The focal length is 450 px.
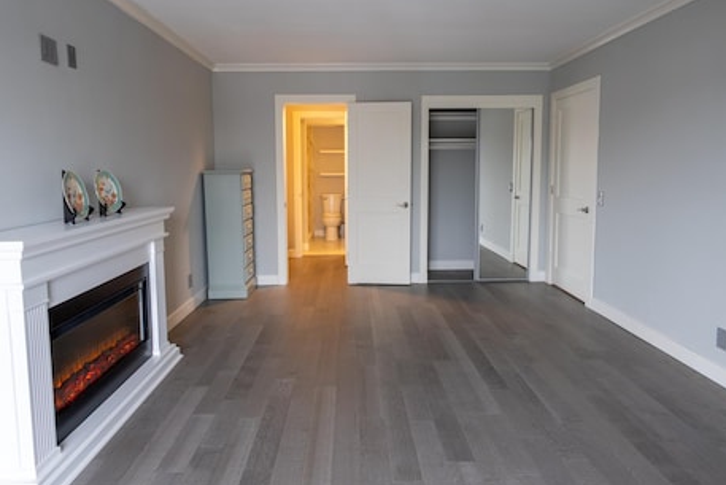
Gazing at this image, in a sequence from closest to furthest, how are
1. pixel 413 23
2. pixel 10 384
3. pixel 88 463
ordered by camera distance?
pixel 10 384 → pixel 88 463 → pixel 413 23

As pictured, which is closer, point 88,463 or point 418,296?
point 88,463

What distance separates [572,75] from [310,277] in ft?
12.2

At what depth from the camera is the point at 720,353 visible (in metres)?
2.75

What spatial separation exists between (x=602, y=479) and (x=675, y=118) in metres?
2.46

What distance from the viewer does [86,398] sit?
2.43m

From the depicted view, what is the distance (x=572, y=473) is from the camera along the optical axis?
6.66ft

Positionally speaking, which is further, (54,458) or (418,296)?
(418,296)

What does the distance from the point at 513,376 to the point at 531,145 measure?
121 inches

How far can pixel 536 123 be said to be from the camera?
5009 millimetres

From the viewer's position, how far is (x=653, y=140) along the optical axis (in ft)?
10.7

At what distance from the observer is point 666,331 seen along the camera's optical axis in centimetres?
322

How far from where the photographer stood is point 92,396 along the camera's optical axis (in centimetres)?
246

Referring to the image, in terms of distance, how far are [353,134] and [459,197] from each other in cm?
172

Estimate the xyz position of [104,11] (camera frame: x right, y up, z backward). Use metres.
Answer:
(-1.62, 1.45, -2.86)

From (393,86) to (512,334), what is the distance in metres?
2.96

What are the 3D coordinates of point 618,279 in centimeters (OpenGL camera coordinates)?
(221, -31, -380)

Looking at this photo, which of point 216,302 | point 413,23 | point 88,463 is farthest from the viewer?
point 216,302

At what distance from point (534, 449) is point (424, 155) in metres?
3.50

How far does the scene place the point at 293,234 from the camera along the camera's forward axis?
6804mm

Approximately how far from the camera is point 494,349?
3.40 meters

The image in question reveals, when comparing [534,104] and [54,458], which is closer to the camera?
[54,458]

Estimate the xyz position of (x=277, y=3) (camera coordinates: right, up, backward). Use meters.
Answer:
(-0.59, 1.66, -3.09)
